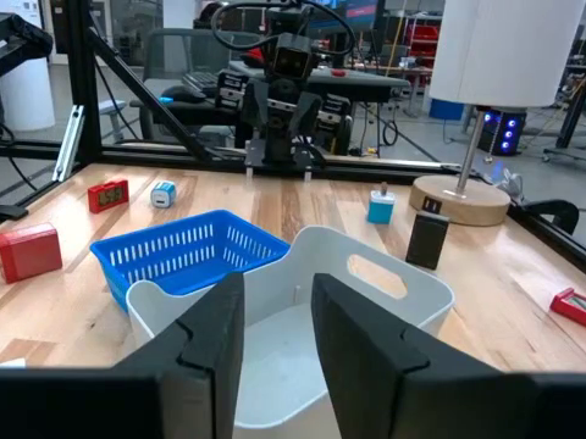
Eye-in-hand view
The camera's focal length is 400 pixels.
Input: Suppose the arm on whichever side of the frame is closer handles the red charger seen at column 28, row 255. Is that the right-side arm?
Output: no
Input: If the gripper needs to reach the red charger, does it go right or left from the camera's viewpoint?
Output: left
Input: The blue tray seen at column 183, row 254 never gets reached by a sideways scan starting at the image centre if the scan goes which way, left or right?
Output: right
